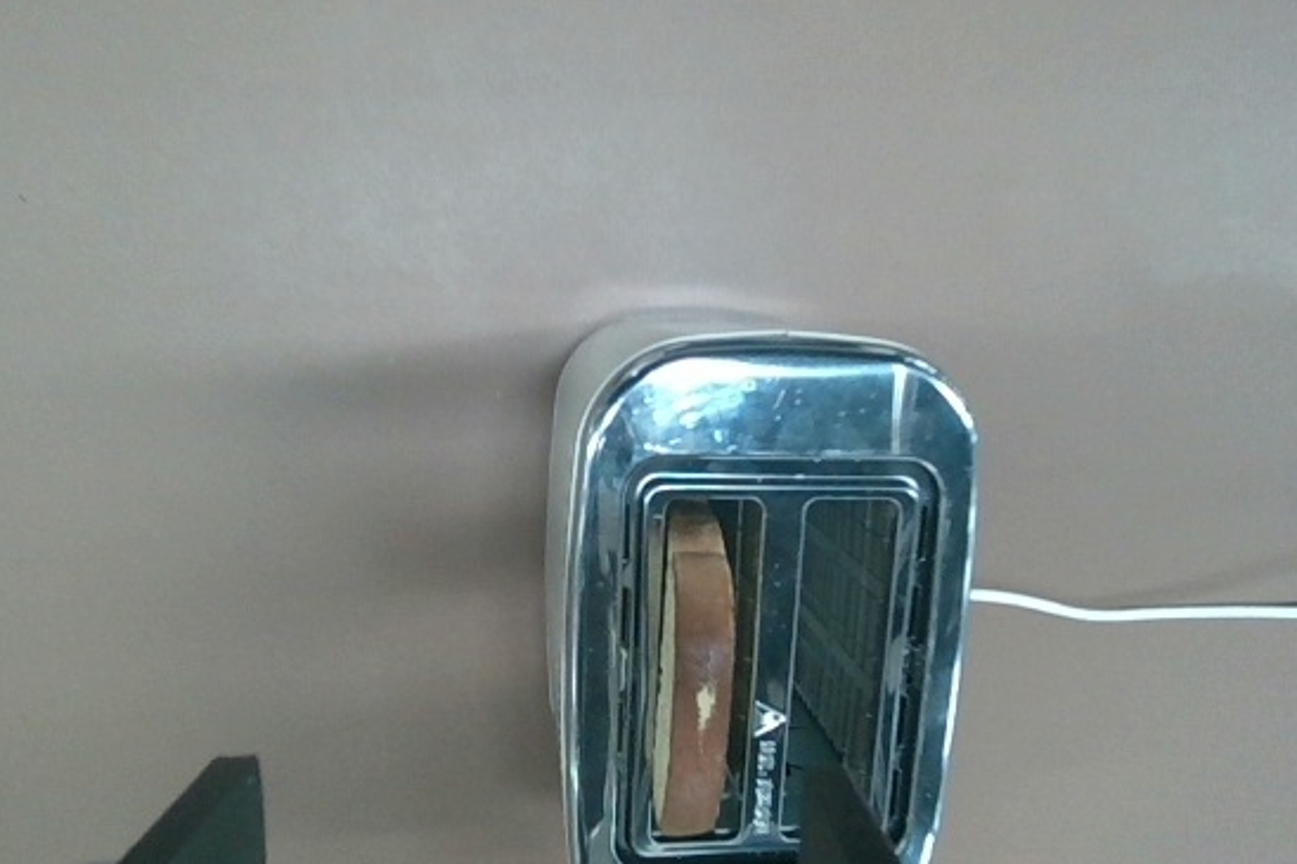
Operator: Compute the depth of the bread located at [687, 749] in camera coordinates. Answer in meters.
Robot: 0.306 m.
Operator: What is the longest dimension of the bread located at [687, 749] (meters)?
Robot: 0.117 m.
